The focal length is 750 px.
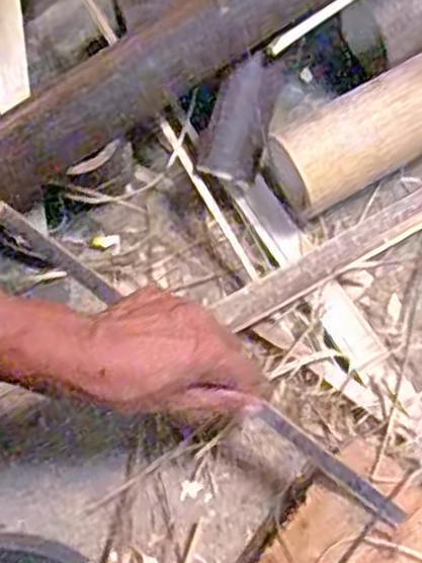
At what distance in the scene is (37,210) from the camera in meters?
0.594

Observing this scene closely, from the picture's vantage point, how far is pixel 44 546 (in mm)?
537

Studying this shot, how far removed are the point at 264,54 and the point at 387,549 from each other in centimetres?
37.8

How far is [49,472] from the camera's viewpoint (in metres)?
0.571

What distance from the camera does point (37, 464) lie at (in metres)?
0.574

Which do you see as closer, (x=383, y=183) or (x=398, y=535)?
(x=398, y=535)

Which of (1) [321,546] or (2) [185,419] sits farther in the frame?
(2) [185,419]

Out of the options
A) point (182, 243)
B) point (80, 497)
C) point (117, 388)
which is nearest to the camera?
point (117, 388)

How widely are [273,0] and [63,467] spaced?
0.382 metres

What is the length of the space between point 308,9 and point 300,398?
0.957 ft

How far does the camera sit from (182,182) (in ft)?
2.049

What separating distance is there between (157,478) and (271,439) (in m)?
0.093

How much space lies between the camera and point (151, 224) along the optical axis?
0.620 meters

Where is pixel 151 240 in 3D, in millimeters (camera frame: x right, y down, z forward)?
(-48, -33, 618)

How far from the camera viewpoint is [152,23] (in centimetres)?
57.7

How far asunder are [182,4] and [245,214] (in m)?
0.162

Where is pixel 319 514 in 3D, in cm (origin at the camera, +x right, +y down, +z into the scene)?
(7.6, 16.5, 51.5)

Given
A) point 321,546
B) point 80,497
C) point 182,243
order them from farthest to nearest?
point 182,243 > point 80,497 > point 321,546

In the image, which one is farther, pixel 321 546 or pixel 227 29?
pixel 227 29

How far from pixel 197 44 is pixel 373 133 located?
0.146m

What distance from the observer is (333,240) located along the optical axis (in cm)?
60.0

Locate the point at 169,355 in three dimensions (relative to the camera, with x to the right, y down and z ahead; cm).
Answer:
(-2.6, 4.7, 46.7)

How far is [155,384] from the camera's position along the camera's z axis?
464 millimetres
